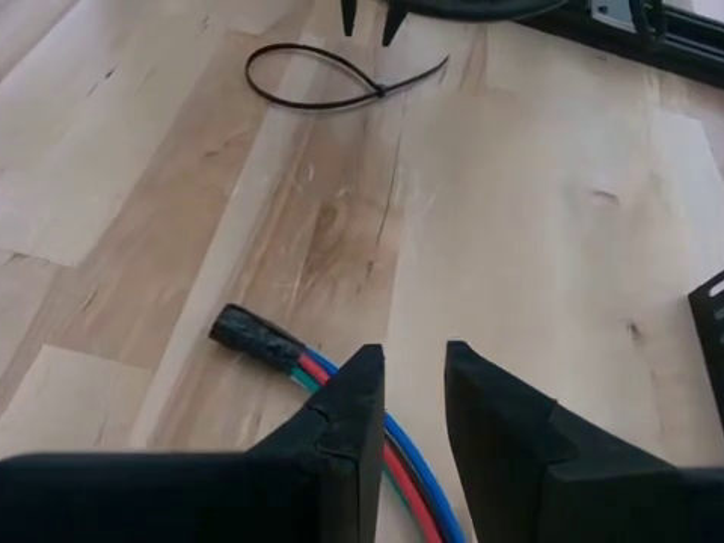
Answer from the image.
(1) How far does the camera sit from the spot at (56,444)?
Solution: 16.8 cm
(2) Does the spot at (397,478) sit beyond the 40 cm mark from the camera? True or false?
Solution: False
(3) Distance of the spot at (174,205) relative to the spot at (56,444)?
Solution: 11.2 cm
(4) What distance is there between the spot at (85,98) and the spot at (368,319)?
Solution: 19.0 cm
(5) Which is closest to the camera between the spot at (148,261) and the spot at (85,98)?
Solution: The spot at (148,261)
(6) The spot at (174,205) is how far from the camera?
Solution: 23.2 cm
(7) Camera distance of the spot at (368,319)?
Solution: 22.1 cm
